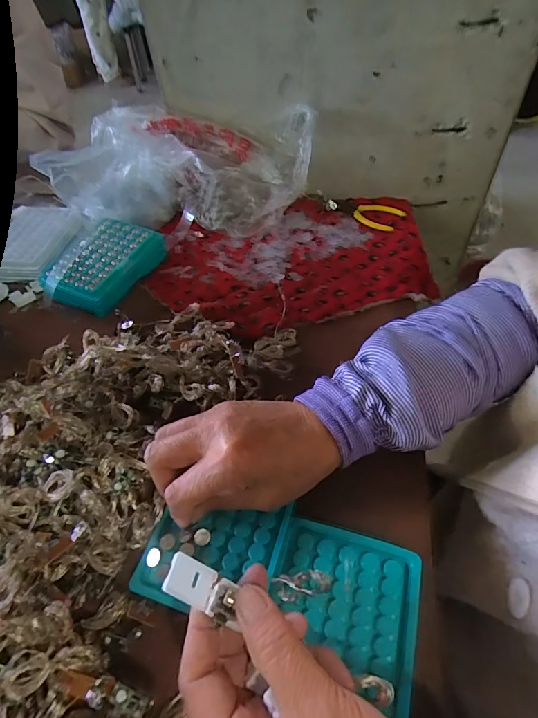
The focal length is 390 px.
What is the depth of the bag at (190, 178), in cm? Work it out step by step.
Edges: (30, 164), (310, 162)
Actual size ≈ 38.1 cm
Apparent size = sqrt((310 - 30)^2 + (164 - 162)^2) = 280 px
Depth = focal length * actual size / apparent size = 390 * 38.1 / 280 = 53.1 cm
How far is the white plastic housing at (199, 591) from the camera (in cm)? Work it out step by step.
Edges: (162, 585), (238, 629)
Actual size ≈ 4.7 cm
Apparent size = sqrt((238 - 162)^2 + (629 - 585)^2) = 88 px
Depth = focal length * actual size / apparent size = 390 * 4.7 / 88 = 20.8 cm
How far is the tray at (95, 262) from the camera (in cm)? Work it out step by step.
Edges: (62, 304), (143, 227)
Actual size ≈ 14.1 cm
Apparent size = sqrt((143 - 62)^2 + (304 - 227)^2) = 112 px
Depth = focal length * actual size / apparent size = 390 * 14.1 / 112 = 49.1 cm
